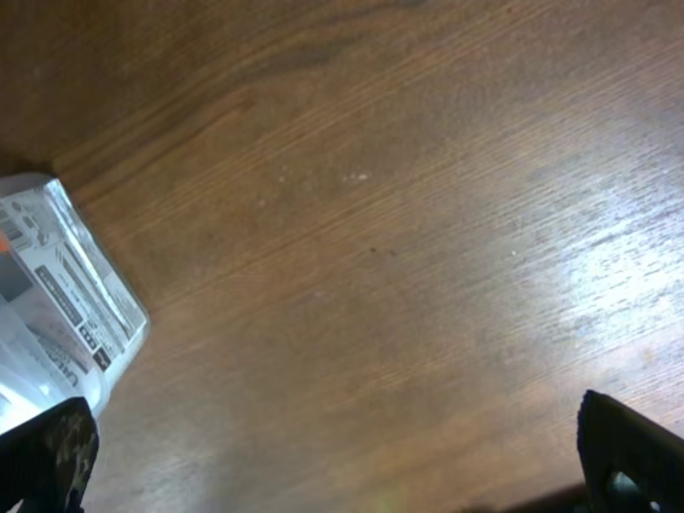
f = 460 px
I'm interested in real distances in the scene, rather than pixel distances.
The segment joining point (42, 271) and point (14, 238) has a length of 17 mm.
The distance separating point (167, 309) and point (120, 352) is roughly 51 mm.
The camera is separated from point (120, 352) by 224 mm.
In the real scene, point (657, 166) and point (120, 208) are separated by 285 mm, point to point.
